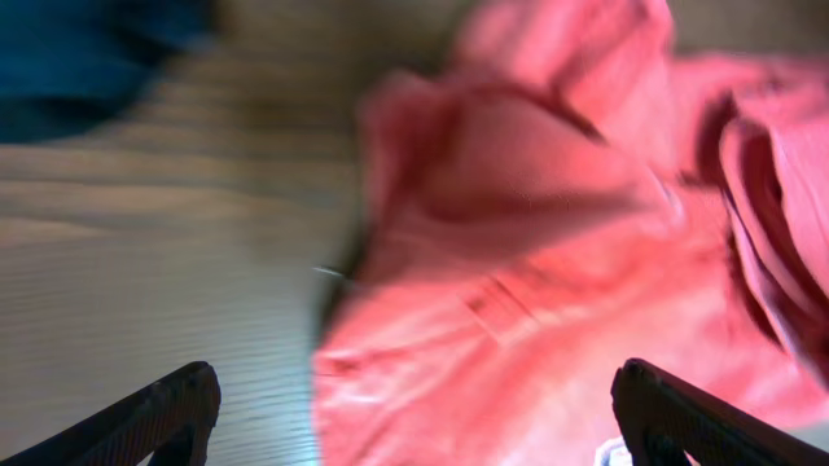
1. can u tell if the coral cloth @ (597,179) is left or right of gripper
right
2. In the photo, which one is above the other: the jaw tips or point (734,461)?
the jaw tips
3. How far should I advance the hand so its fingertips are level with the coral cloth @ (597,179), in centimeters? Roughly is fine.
12
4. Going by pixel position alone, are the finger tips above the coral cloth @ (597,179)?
no
